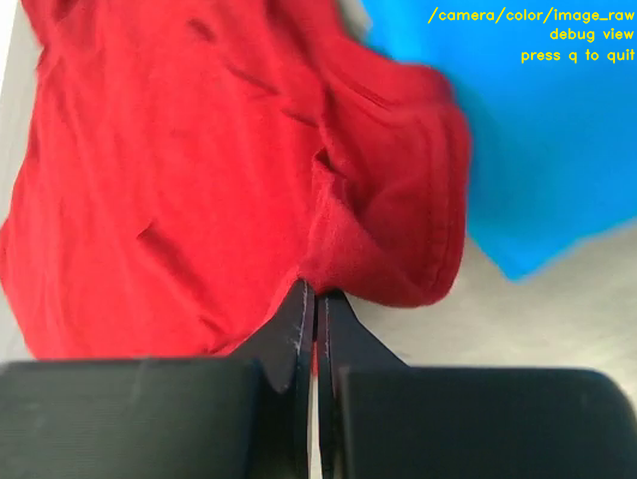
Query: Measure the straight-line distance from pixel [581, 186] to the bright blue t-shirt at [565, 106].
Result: 2.5 centimetres.
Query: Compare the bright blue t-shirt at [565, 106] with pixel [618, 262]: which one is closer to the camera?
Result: The bright blue t-shirt at [565, 106].
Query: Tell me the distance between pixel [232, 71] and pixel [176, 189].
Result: 8.5 centimetres.
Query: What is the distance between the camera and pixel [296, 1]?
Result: 21.7 centimetres.
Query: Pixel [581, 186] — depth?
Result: 14.5 centimetres.
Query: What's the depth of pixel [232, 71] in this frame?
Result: 24.4 centimetres.
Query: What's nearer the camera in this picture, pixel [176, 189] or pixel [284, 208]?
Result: Pixel [284, 208].
